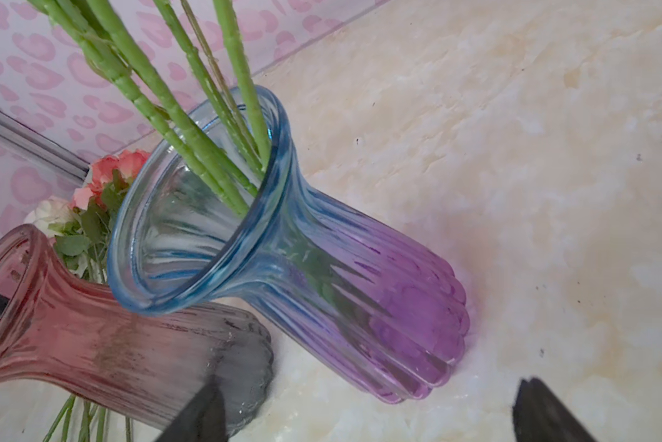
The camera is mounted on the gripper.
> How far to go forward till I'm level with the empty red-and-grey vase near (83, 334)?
Around 13.5 centimetres forward.
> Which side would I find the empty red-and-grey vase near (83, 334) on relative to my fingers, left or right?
Looks like left.
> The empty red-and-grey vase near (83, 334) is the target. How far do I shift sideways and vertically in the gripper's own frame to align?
Move 18.0 centimetres left and 12.4 centimetres down.
